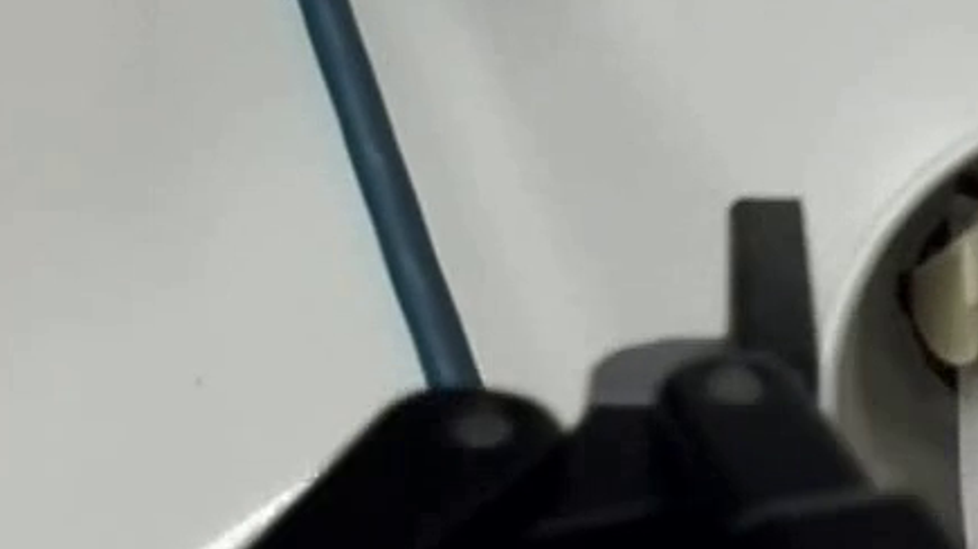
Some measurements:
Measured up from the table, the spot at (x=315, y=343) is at 0 cm.
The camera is 34 cm above the table.
